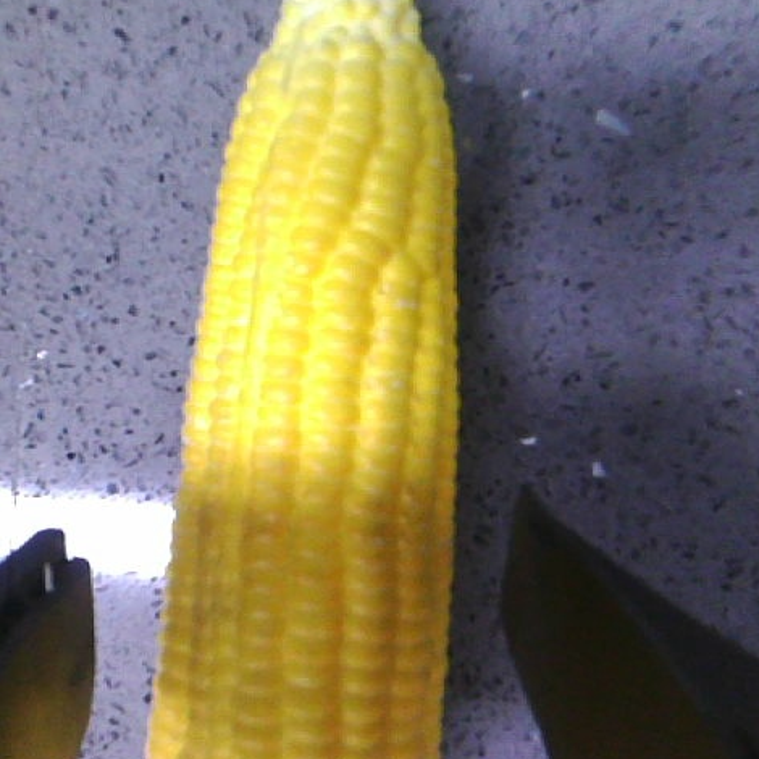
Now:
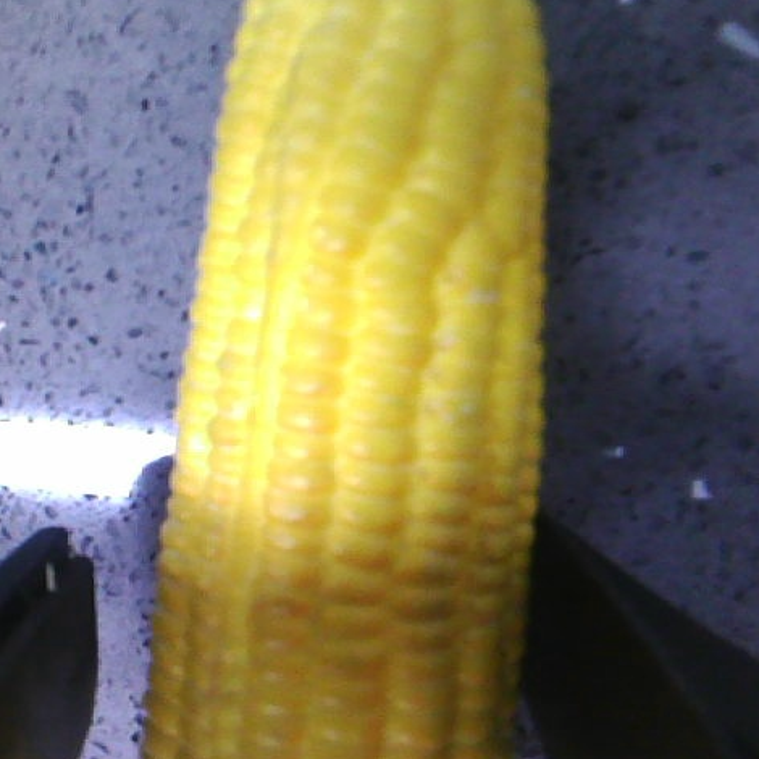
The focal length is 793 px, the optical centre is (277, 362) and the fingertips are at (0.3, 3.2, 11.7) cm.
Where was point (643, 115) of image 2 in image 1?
[540, 179]
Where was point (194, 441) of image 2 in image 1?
[199, 420]
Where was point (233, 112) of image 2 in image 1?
[229, 179]
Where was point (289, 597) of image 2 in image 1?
[269, 526]
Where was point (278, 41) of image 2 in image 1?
[262, 129]
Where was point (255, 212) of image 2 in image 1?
[245, 249]
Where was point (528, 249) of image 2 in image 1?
[442, 272]
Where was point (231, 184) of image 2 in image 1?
[228, 230]
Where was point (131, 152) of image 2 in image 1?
[150, 214]
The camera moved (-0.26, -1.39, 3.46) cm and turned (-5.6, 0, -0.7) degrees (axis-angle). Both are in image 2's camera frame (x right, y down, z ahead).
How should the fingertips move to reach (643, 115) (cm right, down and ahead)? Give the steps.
Same point in image 1: (540, 179)
Lens distortion: small
Without the rotation = (540, 179) rotated by (5.6, 0, 0.7) degrees = (550, 99)
Parallax in x = 550 − 643 = -93 px
Pixels from centre = 550 − 277 = 273 px
Depth = (focal length × move right − pixels from centre × move ahead) ÷ parallax = (793 × (-0.26) − 273 × 3.46) ÷ (-93) = (-206.18 − 944.58) ÷ (-93) = -1150.76 ÷ (-93) = 12.4 cm
Right of the camera = (x − centre x) × depth ÷ focal length = (643 − 277) × 12.4 ÷ 793 = 5.7 cm
Down from the camera = (y − centre y) × depth ÷ focal length = (115 − 362) × 12.4 ÷ 793 = -3.9 cm
Offset = (right, down, depth) − fingertips = (5.7, -3.9, 12.4) − (0.3, 3.2, 11.7) = (5.4, -7.1, 0.7) cm
Between the fingers? no
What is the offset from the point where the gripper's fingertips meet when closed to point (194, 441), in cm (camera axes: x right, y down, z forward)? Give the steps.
Same point in image 1: (199, 420)
Lens distortion: small
Without the rotation = (199, 420) rotated by (5.6, 0, 0.7) degrees = (199, 341)
Parallax in y = 341 − 441 = -100 px
Pixels from centre = 341 − 362 = -21 px
Depth = (focal length × move down − pixels from centre × move ahead) ÷ parallax = (793 × (-1.39) − (-21) × 3.46) ÷ (-100) = (-1102.27 − (-72.66)) ÷ (-100) = -1029.61 ÷ (-100) = 10.3 cm
Right of the camera = (x − centre x) × depth ÷ focal length = (194 − 277) × 10.3 ÷ 793 = -1.1 cm
Down from the camera = (y − centre y) × depth ÷ focal length = (441 − 362) × 10.3 ÷ 793 = 1.0 cm
Offset = (right, down, depth) − fingertips = (-1.1, 1.0, 10.3) − (0.3, 3.2, 11.7) = (-1.4, -2.2, -1.4) cm
Between the fingers? no
